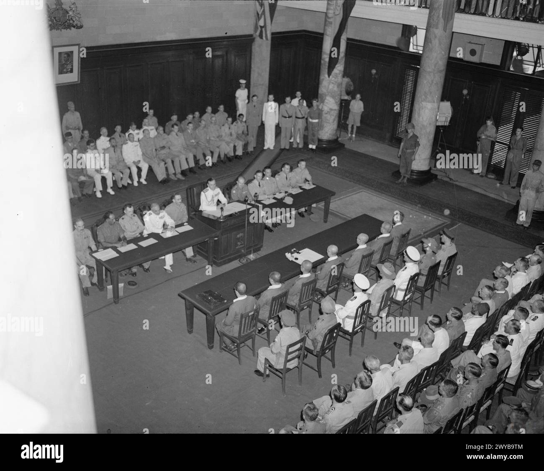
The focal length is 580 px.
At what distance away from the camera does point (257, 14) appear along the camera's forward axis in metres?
15.3

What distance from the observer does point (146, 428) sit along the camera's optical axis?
6.95m

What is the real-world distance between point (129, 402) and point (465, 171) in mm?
11753

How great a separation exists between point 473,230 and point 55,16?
32.6 ft

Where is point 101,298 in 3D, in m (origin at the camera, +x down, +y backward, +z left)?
(1.03, -9.45, 2.78)

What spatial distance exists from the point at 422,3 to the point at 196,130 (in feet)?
21.3

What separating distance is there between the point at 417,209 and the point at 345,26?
5.26 metres

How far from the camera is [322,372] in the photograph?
8.13 metres

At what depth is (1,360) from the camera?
45.3 inches

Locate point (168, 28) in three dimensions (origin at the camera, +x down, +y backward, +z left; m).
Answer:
(-5.41, -15.07, 2.70)

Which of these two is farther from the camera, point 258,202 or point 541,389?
point 258,202

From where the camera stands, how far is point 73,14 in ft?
40.3

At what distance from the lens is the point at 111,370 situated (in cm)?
786

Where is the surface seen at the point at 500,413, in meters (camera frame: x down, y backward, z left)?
(1.99, -6.47, -2.56)

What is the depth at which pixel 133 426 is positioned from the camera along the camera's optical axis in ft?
22.9

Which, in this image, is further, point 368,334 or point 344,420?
point 368,334

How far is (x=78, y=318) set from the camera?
1302mm

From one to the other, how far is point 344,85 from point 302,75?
81.9 inches

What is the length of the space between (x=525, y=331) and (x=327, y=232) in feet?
13.0

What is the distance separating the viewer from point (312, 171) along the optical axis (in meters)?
15.3

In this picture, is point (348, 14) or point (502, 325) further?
point (348, 14)
